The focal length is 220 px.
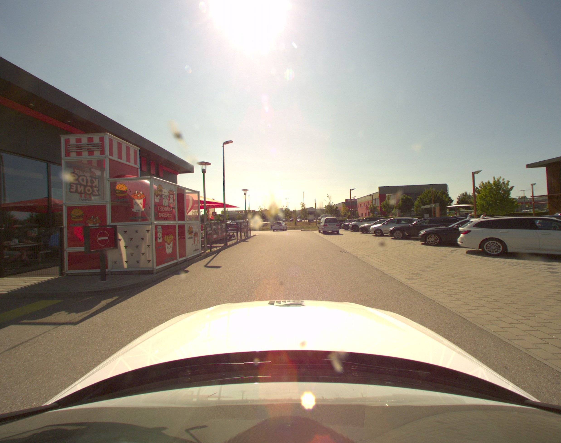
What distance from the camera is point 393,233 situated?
15.5 metres

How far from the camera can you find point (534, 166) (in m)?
35.1

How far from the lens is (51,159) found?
960cm

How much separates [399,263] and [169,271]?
23.5ft

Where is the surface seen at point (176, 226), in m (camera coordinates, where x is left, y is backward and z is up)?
(3.28, -6.98, -0.15)

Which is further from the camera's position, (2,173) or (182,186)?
(2,173)

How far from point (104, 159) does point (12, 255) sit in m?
4.42

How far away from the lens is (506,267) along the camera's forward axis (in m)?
6.39

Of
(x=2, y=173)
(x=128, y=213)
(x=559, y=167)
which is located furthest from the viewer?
(x=559, y=167)

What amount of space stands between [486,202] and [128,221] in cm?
2908

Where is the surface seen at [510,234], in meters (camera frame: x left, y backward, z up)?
(-8.26, -7.81, -0.45)

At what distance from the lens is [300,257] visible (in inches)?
338

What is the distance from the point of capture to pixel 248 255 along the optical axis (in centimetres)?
939

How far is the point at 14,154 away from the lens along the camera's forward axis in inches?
330

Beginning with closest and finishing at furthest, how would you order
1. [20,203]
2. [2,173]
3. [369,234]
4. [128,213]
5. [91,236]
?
1. [91,236]
2. [128,213]
3. [2,173]
4. [20,203]
5. [369,234]

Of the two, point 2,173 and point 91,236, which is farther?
point 2,173

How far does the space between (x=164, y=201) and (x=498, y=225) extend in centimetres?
1171

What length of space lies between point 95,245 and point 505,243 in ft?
43.4

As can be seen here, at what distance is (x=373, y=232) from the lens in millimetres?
18547

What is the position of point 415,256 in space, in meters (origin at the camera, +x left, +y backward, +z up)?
(-5.28, -8.60, -1.34)

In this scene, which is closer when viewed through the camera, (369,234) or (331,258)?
(331,258)

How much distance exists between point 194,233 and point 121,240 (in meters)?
2.59

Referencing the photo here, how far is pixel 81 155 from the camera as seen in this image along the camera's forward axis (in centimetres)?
601
